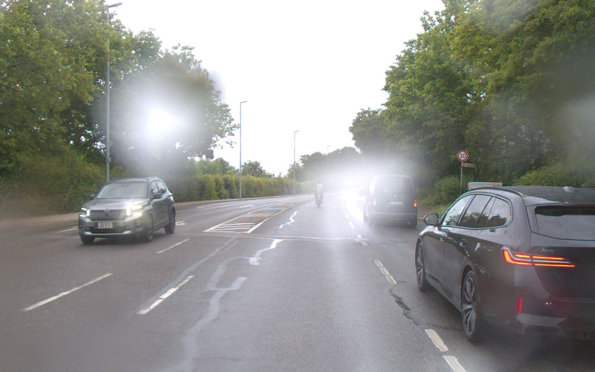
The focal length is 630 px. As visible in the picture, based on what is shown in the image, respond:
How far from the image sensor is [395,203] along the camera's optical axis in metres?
22.2

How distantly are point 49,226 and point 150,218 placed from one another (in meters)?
9.01

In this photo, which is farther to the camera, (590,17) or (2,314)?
(590,17)

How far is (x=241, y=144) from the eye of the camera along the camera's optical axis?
225 ft

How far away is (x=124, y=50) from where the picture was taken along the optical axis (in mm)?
36282

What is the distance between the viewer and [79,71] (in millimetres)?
30566

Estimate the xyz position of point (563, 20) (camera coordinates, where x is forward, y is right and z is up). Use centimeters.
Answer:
(1441, 601, 357)

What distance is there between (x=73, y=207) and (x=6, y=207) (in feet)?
19.5

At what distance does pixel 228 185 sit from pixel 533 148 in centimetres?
4044

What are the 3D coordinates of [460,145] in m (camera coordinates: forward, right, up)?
(38.17, 9.83, 2.32)

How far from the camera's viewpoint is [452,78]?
120ft

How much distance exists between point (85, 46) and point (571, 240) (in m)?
32.8

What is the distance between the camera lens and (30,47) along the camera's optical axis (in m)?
23.5

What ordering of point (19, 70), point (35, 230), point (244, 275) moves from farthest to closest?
point (19, 70), point (35, 230), point (244, 275)

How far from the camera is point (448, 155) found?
37.3 meters

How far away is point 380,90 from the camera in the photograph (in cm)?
5361

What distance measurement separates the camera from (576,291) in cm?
504

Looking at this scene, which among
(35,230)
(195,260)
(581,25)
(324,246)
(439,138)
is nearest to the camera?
(195,260)

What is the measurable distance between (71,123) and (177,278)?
2714 centimetres

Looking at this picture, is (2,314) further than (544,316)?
Yes

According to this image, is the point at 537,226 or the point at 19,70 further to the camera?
the point at 19,70

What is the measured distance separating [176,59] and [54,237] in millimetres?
34802

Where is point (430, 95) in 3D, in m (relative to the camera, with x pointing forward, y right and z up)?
(36.18, 7.60, 4.91)
